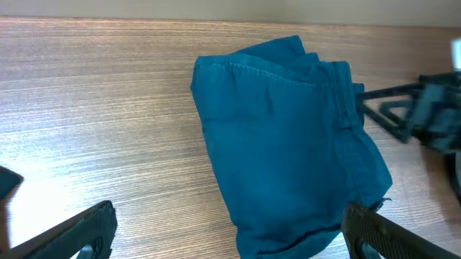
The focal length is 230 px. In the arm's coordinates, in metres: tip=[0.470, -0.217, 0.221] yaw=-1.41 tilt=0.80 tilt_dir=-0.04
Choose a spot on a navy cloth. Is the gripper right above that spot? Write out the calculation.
Navy cloth: pixel (274, 137)
Where the gripper would land: (194, 209)
Error right in the picture ~ 0.105 m
Error up in the picture ~ 0.096 m
Picture right, in the arm's axes = (cos(yaw), sin(yaw)) = (cos(-1.41), sin(-1.41)) = (0.160, -0.987)
Picture up, in the arm's axes = (-sin(yaw), cos(yaw)) = (0.987, 0.160)
Move = error right * picture right + error up * picture up = 0.105 * (0.160, -0.987) + 0.096 * (0.987, 0.160) = (0.112, -0.088) m
Goal = tip + move = (0.470, -0.217) + (0.112, -0.088) = (0.582, -0.305) m
Distance to move = sqrt(0.112**2 + (-0.088)**2) = 0.142 m
Lined up (within 0.02 m)? 0.142 >= 0.02, so no
